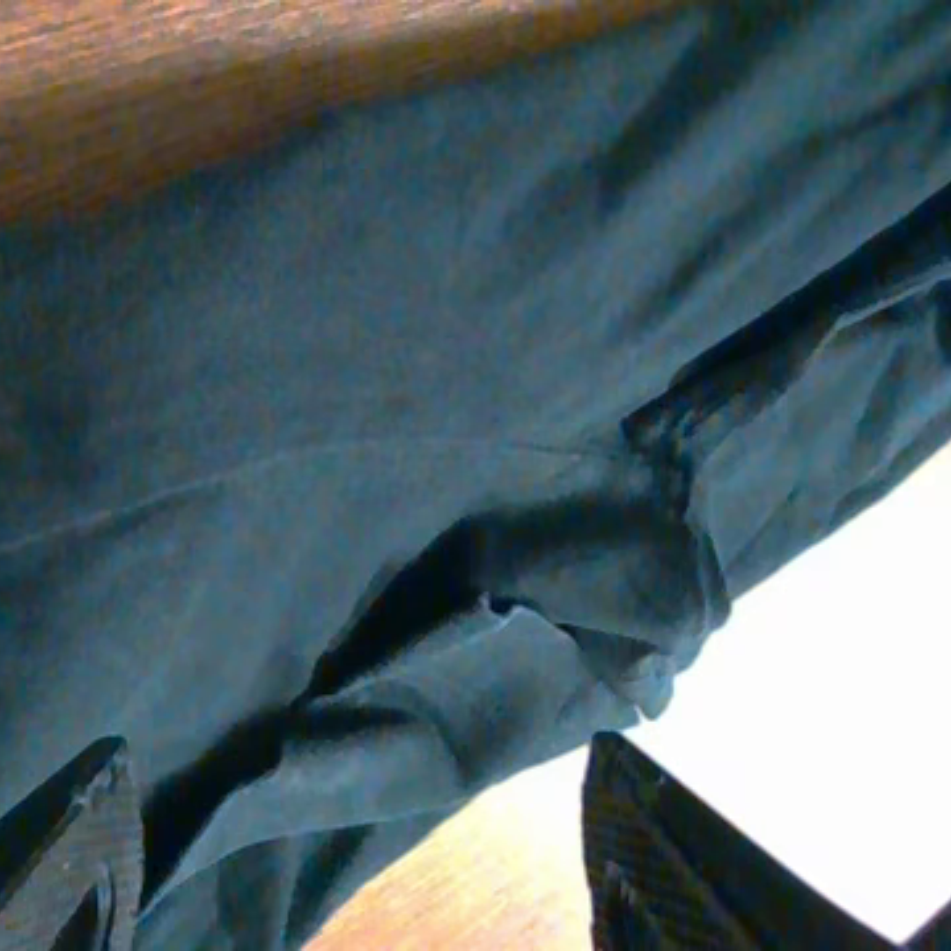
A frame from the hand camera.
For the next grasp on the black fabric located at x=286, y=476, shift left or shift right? Going by the photo, left.
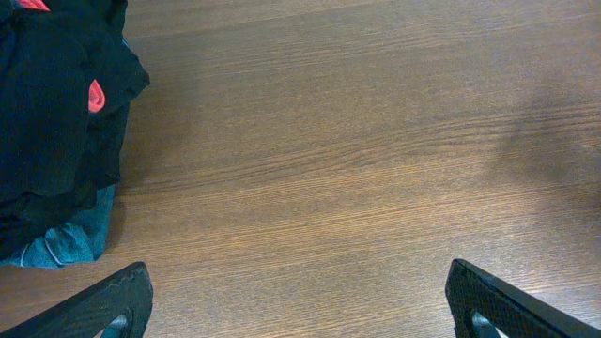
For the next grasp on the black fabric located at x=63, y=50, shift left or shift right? Going by the photo, left.
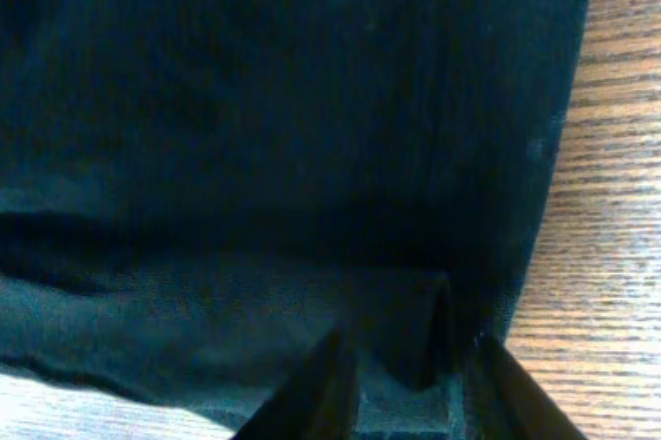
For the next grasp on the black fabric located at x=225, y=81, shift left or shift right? Going by the photo, left.
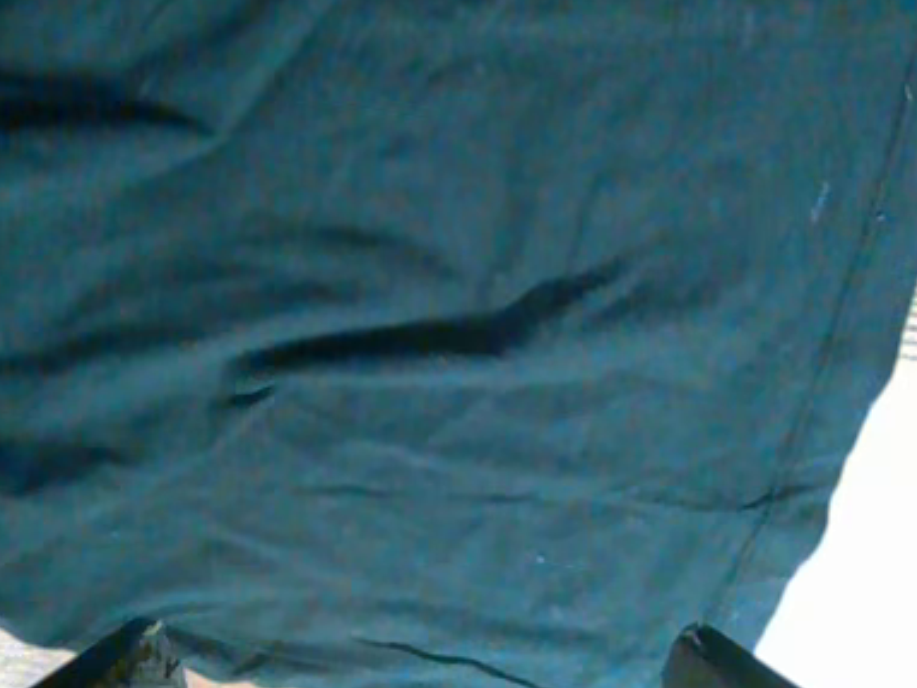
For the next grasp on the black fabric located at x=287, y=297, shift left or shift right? Going by the photo, left.
